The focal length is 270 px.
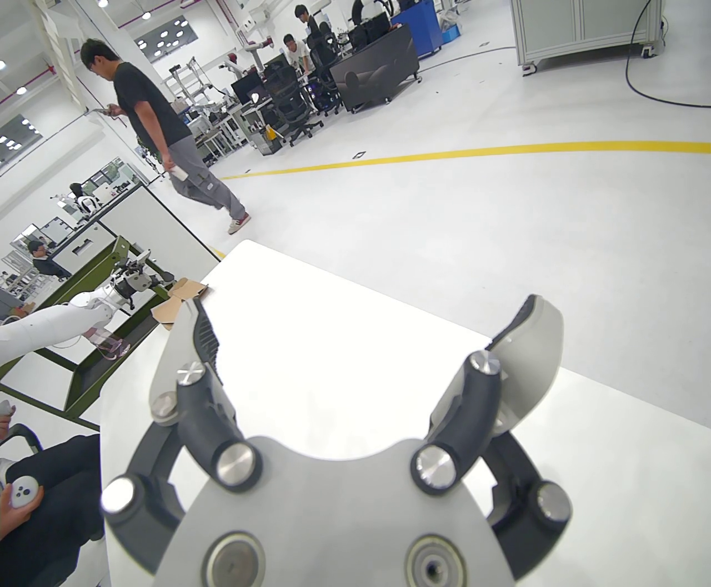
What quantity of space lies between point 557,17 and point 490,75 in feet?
2.68

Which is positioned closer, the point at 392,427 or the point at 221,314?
the point at 392,427

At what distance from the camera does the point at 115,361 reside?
98.7 cm

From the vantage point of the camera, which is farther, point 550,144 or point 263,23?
point 263,23

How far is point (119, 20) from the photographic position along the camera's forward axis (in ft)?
14.11

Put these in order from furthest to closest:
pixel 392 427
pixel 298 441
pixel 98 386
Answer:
pixel 98 386, pixel 298 441, pixel 392 427

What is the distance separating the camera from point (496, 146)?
1710 mm

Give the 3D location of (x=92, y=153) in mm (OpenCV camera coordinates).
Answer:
(-4360, -2075, 4123)

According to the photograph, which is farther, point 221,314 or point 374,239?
point 374,239

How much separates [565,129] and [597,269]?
1.16m

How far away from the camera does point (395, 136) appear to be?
2579 mm

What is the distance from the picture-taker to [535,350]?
7.4 centimetres

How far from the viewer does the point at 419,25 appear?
361.2 cm

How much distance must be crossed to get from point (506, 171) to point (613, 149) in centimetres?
51.0

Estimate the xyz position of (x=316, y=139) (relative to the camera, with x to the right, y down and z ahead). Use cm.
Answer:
(-48.1, -189.9, 363.5)

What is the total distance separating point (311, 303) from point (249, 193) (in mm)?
3156

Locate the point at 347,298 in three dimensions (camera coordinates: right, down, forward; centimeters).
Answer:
(-0.7, 3.7, 47.1)

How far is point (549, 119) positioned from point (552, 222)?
1.06 meters

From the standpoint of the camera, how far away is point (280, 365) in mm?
442

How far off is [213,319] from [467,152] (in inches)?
75.90

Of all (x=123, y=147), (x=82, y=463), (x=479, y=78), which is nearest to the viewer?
(x=82, y=463)

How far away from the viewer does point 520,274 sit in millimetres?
1029

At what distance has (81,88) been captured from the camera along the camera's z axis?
4062 millimetres
